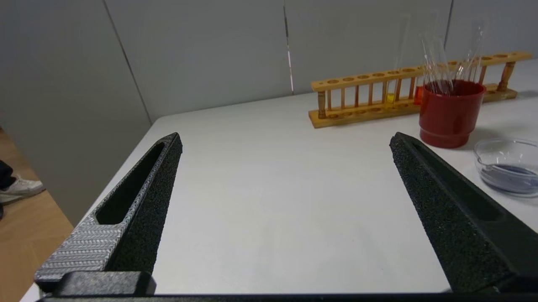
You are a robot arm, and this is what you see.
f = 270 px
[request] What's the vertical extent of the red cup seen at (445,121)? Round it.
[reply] 0.08 m
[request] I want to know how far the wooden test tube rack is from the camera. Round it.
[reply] 0.55 m
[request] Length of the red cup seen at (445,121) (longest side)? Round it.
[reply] 0.11 m
